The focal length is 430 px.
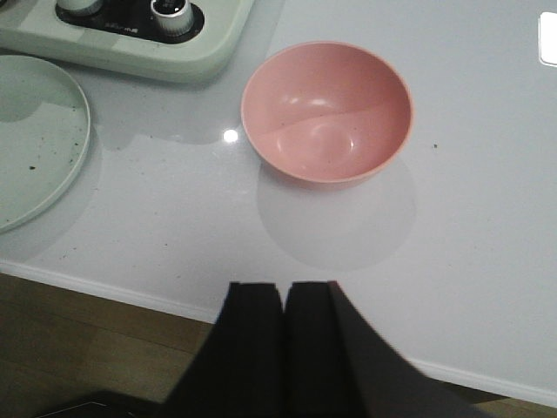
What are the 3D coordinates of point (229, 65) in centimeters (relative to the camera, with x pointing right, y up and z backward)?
(-4.7, 13.4, -43.1)

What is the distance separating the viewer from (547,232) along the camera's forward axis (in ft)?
1.164

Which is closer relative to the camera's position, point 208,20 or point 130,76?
point 208,20

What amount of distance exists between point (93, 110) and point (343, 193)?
9.72 inches

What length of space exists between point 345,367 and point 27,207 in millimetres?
360

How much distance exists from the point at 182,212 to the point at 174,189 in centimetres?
2.3

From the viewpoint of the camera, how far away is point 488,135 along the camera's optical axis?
394mm

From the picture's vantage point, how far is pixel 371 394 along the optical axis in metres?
0.065

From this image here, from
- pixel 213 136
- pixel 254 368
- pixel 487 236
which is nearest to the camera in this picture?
pixel 254 368

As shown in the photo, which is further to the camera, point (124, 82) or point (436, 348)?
point (124, 82)

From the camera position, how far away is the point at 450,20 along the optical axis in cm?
45.6

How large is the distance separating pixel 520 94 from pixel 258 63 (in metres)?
0.256

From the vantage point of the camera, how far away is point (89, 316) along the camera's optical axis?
41.50 inches

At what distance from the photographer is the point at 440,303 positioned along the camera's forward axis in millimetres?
332

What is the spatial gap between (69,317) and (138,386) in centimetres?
25.3

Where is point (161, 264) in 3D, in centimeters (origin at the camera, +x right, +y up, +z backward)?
(-9.2, -5.3, -34.6)

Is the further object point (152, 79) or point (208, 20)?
point (152, 79)

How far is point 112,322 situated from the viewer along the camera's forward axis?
1.059m

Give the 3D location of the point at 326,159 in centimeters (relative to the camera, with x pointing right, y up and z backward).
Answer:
(4.4, 3.4, -37.2)

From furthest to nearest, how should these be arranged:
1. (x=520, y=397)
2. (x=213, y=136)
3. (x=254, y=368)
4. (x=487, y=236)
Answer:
(x=213, y=136)
(x=487, y=236)
(x=520, y=397)
(x=254, y=368)

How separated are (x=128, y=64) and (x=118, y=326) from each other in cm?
85.3

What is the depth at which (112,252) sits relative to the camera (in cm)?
34.9

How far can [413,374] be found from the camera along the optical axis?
7.1 cm
